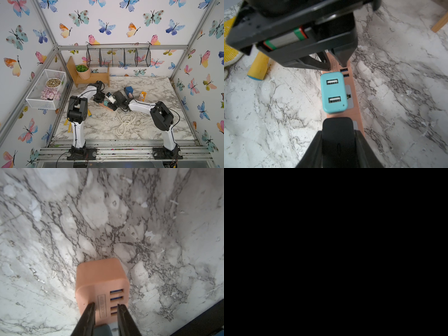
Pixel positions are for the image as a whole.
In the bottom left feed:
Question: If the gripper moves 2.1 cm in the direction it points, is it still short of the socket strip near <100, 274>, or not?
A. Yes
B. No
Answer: B.

